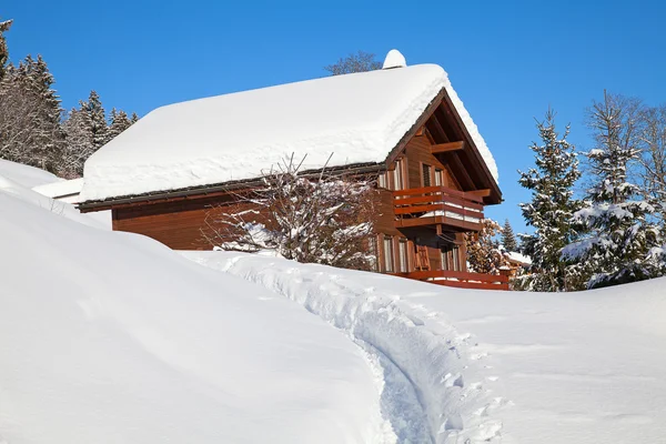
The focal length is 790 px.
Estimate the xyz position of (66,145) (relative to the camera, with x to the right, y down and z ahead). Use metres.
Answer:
(-21.50, -6.12, 63.56)

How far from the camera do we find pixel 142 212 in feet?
83.5

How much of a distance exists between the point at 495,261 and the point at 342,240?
1660cm

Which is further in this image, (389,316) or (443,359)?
(389,316)

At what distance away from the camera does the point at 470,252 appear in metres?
35.9

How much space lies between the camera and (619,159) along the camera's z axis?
2341 cm

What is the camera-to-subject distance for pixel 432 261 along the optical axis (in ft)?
90.2

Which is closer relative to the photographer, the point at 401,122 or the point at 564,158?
the point at 401,122

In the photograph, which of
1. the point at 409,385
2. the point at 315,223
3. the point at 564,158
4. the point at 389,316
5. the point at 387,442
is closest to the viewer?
the point at 387,442

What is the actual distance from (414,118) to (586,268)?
41.3 feet

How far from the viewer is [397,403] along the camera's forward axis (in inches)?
312

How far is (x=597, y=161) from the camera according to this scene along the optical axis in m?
24.1

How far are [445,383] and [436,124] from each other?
804 inches

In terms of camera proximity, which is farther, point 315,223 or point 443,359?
point 315,223

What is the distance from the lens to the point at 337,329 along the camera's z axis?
11.8 m

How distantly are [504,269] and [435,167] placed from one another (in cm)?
913

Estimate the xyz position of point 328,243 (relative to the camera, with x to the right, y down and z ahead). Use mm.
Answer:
(-128, 554, 20219)

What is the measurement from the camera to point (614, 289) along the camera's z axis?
11133mm

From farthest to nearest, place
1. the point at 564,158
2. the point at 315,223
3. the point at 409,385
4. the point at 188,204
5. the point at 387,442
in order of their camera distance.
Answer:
the point at 564,158 > the point at 188,204 > the point at 315,223 > the point at 409,385 > the point at 387,442

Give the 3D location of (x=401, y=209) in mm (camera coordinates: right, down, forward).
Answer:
(2093, -391, 24203)

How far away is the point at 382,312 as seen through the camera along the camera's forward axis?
11586mm

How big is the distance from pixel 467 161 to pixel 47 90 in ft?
146

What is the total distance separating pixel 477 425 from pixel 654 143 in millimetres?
32061
